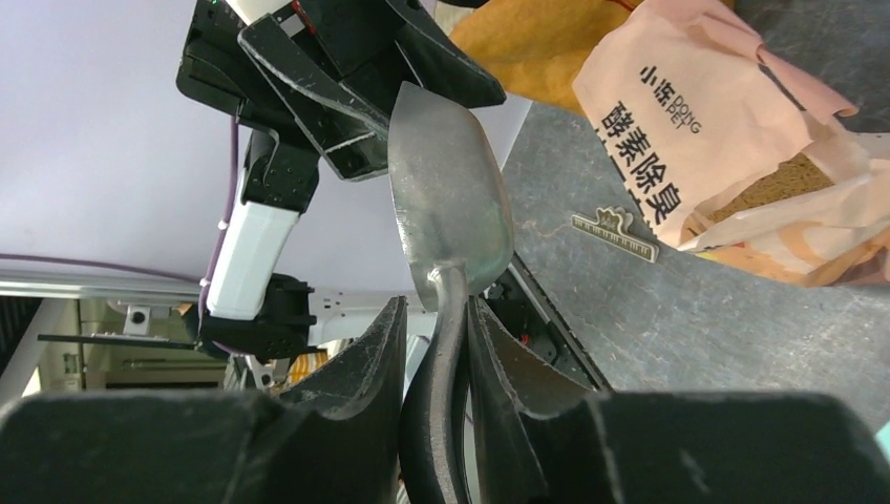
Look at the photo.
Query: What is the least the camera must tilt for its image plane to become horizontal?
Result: ~63 degrees
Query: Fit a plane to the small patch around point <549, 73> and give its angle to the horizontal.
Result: ~62 degrees
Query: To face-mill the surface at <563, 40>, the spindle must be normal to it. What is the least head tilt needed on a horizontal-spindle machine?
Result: ~8 degrees
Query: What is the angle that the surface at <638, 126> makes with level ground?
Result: ~4 degrees
